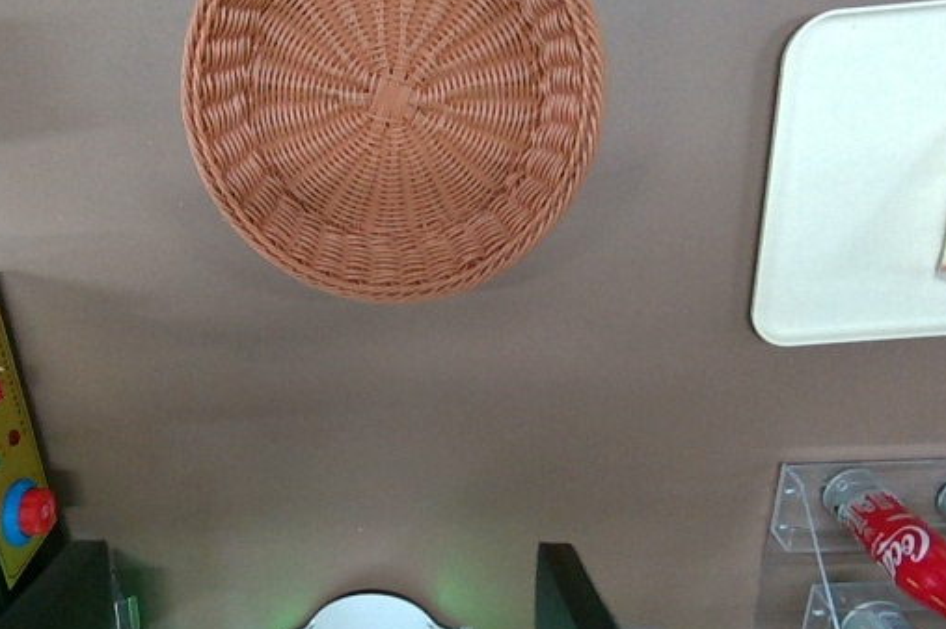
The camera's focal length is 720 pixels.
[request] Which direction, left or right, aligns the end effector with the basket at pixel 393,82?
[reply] right
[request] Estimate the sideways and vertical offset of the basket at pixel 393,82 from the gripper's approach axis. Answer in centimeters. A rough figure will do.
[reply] right 2 and up 17
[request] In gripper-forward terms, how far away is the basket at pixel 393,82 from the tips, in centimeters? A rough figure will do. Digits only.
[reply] 40
